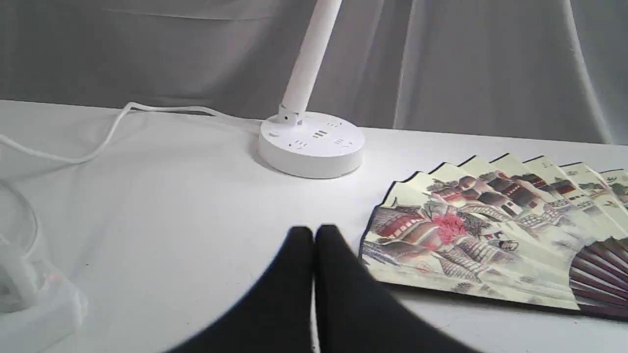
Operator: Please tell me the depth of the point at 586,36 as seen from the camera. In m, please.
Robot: About 1.456 m
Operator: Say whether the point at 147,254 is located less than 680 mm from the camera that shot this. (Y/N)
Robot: Y
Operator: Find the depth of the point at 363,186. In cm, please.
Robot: About 56.1 cm
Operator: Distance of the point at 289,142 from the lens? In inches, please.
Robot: About 22.8 in
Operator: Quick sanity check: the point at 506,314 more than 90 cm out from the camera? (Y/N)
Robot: N
